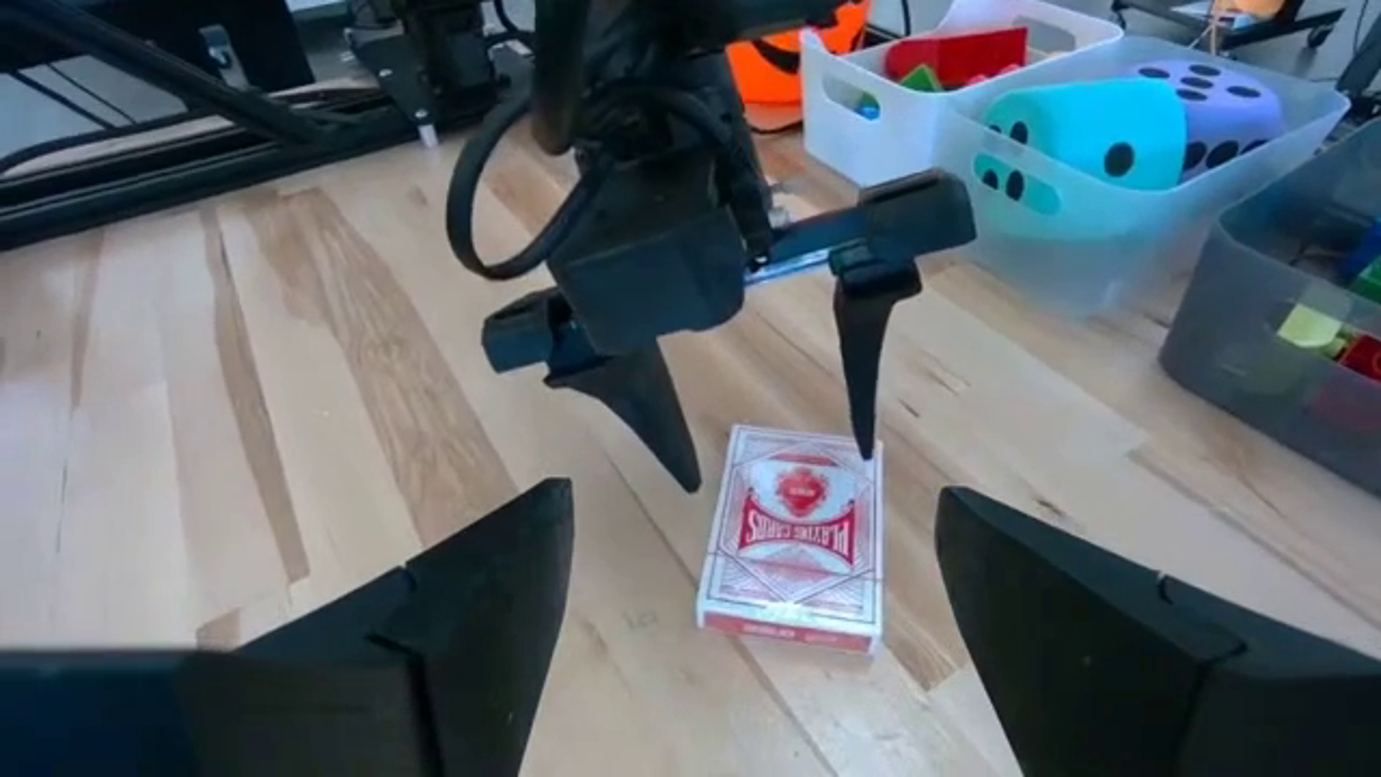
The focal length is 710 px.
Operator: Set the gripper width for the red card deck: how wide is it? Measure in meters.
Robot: 0.066
